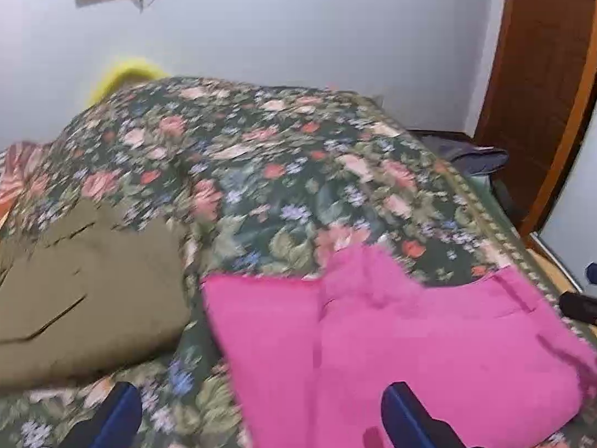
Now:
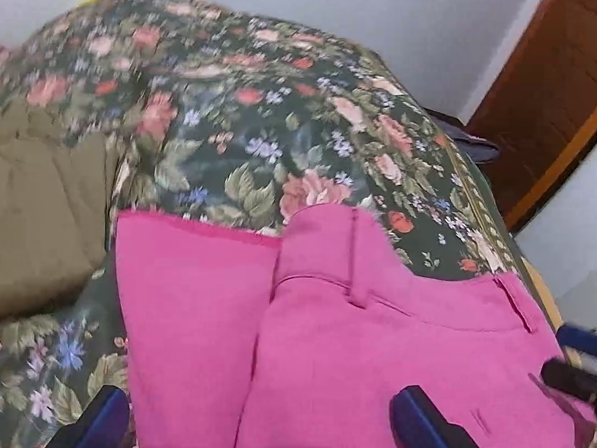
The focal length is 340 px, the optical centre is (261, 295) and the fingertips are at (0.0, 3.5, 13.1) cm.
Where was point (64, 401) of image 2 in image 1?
[179, 416]
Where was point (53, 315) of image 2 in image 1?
[157, 360]
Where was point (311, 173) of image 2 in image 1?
[335, 225]
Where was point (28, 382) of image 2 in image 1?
[147, 409]
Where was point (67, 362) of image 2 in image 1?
[178, 388]
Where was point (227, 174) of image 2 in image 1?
[270, 238]
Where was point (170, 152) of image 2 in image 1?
[223, 228]
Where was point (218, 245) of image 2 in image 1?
[278, 290]
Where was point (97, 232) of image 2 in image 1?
[178, 296]
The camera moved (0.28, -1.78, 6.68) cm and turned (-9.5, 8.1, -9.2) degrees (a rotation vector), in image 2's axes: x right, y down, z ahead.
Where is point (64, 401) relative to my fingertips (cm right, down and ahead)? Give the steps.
Match in image 1: (179, 416)
Lens distortion: too large to triangulate
Estimated depth ≈ 13.1 cm
Right of the camera ≈ -9.0 cm
Down from the camera ≈ 4.9 cm
Offset = (right, down, depth) - fingertips = (-9.0, 4.9, 13.1) - (0.0, 3.5, 13.1) = (-9.0, 1.4, 0.0) cm
Between the fingers? no
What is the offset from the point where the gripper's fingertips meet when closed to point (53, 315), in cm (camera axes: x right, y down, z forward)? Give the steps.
Match in image 1: (157, 360)
Lens distortion: too large to triangulate
Estimated depth ≈ 17.0 cm
Right of the camera ≈ -12.1 cm
Down from the camera ≈ 1.1 cm
Offset = (right, down, depth) - fingertips = (-12.1, 1.1, 17.0) - (0.0, 3.5, 13.1) = (-12.1, -2.4, 3.9) cm
Between the fingers? no
